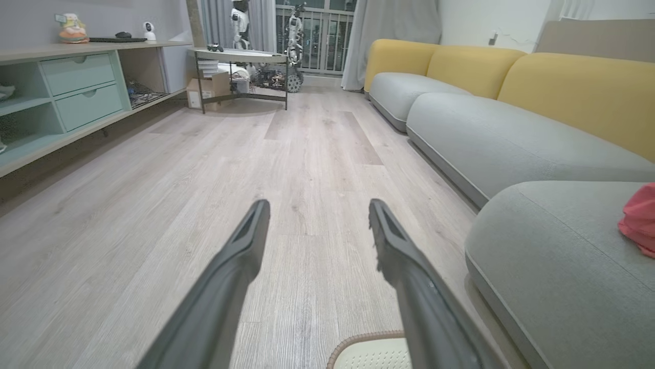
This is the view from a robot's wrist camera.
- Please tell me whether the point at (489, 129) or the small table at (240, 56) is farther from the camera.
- The small table at (240, 56).
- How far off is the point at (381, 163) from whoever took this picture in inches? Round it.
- Roughly 56 inches.
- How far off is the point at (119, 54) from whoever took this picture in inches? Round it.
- Roughly 64 inches.
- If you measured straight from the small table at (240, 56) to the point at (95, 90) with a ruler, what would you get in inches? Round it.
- Roughly 39 inches.
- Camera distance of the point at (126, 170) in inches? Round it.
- Roughly 46 inches.
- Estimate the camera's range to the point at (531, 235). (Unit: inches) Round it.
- Roughly 20 inches.
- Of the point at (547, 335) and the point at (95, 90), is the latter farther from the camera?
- Yes.
